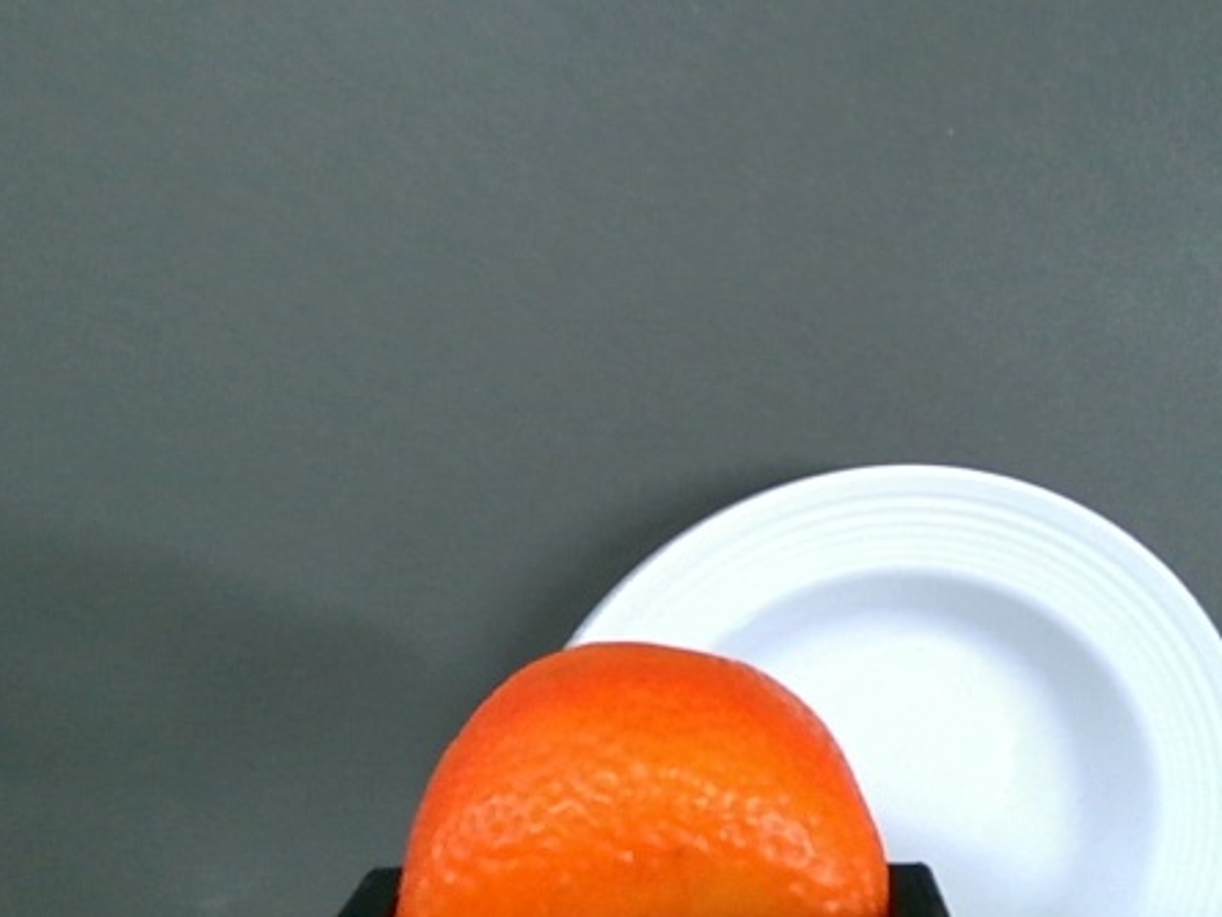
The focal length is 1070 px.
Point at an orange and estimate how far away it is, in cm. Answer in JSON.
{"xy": [642, 912], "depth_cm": 12.7}
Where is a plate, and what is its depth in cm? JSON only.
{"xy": [1033, 700], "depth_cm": 31.8}
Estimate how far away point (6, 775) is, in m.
0.311
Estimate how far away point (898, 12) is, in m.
0.298
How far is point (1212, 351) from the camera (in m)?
0.321
